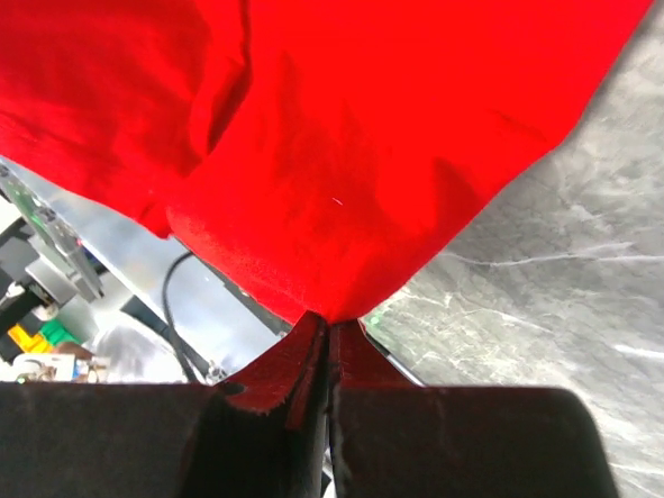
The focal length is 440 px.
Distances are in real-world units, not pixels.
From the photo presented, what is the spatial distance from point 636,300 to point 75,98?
229 mm

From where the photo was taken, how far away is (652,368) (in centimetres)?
15.2

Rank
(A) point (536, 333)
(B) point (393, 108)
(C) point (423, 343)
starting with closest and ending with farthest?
(B) point (393, 108) < (A) point (536, 333) < (C) point (423, 343)

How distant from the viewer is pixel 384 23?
5.13 inches

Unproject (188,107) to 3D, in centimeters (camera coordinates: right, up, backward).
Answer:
(-6.2, 6.1, -19.3)

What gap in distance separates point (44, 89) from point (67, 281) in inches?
38.71

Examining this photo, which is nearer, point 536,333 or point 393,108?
point 393,108

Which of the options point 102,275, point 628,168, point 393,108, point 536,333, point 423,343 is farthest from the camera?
point 102,275

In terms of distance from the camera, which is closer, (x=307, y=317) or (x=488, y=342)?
(x=307, y=317)

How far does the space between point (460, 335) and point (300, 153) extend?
4.74 inches

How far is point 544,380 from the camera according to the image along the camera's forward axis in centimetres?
19.8

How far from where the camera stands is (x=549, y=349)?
0.595ft

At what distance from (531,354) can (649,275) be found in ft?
0.24

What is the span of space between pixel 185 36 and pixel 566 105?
0.479 ft

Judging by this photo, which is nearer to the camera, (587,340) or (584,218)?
(584,218)

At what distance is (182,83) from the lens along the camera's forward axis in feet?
0.62

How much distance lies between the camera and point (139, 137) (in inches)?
7.75

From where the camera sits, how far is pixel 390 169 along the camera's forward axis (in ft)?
0.51

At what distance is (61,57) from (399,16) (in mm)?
145

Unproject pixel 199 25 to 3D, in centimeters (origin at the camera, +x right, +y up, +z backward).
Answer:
(-5.3, 8.9, -17.7)

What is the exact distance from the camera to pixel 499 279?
0.17 meters

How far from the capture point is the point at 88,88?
0.623ft

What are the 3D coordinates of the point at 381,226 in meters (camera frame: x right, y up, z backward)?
(0.017, 0.008, -0.152)
